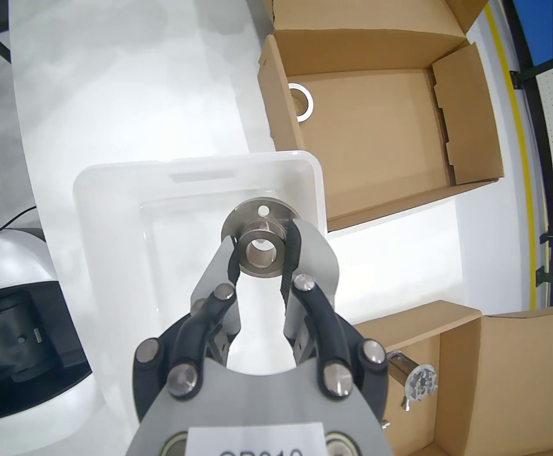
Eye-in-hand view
Quick one: depth of the white translucent plastic bin located at (99, 182) in centimetres?
=> It's roughly 15.9 cm from the lens.
If I'm looking through this camera, how far away is the silver metal flanged bushing located at (259, 214) in centimetres?
=> About 13.0 cm.
From where this photo was taken, how far away is the open brown cardboard box located at (388, 130) in centimetres?
=> 31.2 cm.
What is the depth value of the spot at pixel (360, 346) in centimetres?
=> Around 7.0 cm.
what depth is the spot at pixel (84, 144) at
Report lengths in centimetres.
=> Approximately 22.8 cm.
Is the spot at pixel (404, 259) less than 50 cm away from where the picture was taken?
=> yes
Which of the spot at pixel (208, 411) or the spot at pixel (438, 58) is the shorter distance from the camera?
=> The nearer one is the spot at pixel (208, 411).
What distance separates the spot at pixel (455, 304) from the camera in centimetres?
=> Maybe 31.9 cm.
